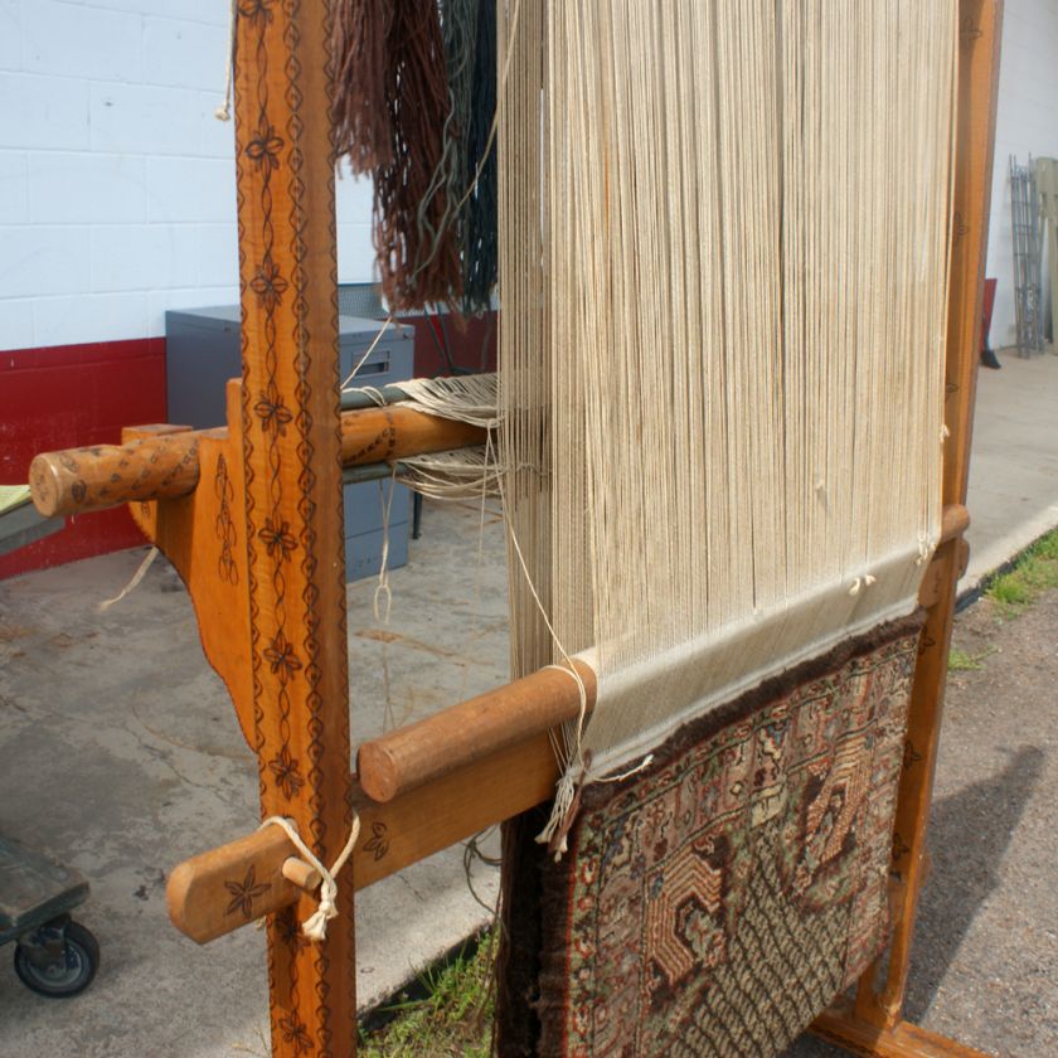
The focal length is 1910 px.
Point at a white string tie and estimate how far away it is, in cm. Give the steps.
Position in the image: (329, 881)
Opposite edges: (291, 819), (326, 937)
Span in the image = sqrt((326 - 291)^2 + (937 - 819)^2) = 123 px
True span: about 11.1 cm
Distance from the camera = focal length * true span / span in the image = 1910 * 11.1 / 123 = 172.4 cm
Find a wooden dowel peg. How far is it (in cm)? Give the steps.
Position in the image: (470, 732)
Opposite edges: (359, 780), (593, 676)
Span in the image = sqrt((593 - 359)^2 + (780 - 676)^2) = 256 px
True span: about 24.0 cm
Distance from the camera = focal length * true span / span in the image = 1910 * 24.0 / 256 = 179.1 cm
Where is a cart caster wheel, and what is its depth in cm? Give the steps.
Position in the image: (61, 965)
Opposite edges: (19, 976), (98, 946)
Span in the image = sqrt((98 - 19)^2 + (976 - 946)^2) = 85 px
True span: about 13.8 cm
Distance from the camera = focal length * true span / span in the image = 1910 * 13.8 / 85 = 310.1 cm
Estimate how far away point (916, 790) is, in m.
2.91
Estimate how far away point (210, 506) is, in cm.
174.8
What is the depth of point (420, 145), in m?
1.95
